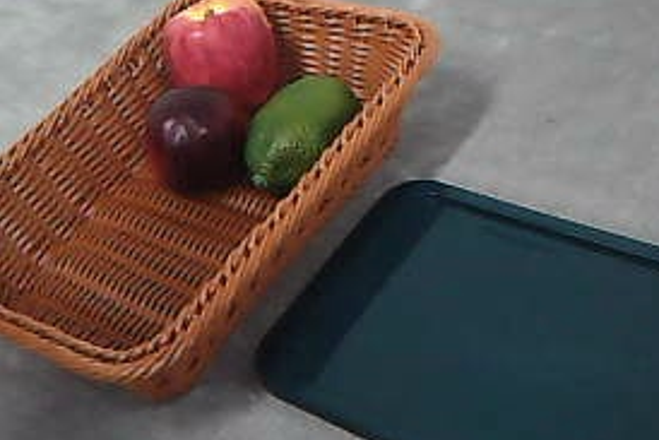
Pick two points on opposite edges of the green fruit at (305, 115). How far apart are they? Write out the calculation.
Real size ≈ 7.5 cm
Edges: (250, 178), (338, 79)
Size in pixels = √((338 − 250)² + (178 − 79)²) = 132 px
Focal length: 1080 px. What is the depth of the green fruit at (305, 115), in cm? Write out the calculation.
Depth = focal length × real size / size in pixels = 1080 × 7.5 / 132 = 61.4 cm
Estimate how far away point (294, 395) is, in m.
0.53
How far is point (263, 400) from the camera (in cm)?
54.0
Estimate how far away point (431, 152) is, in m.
0.64
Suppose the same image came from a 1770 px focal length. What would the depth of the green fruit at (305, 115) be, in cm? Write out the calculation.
Depth = focal length × real size / size in pixels = 1770 × 7.5 / 132 = 100.6 cm
